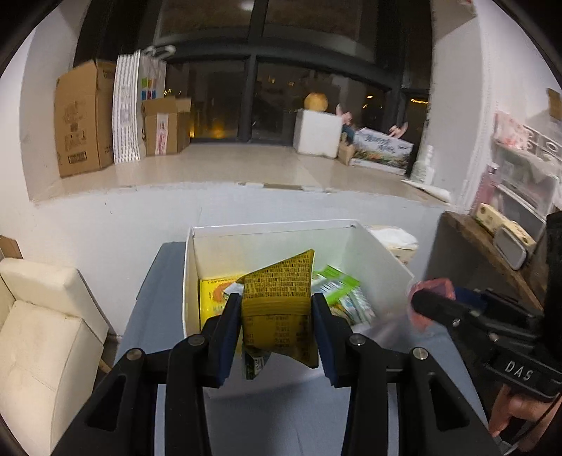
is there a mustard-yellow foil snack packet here Yes
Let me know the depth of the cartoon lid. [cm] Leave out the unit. No cartoon lid in this image
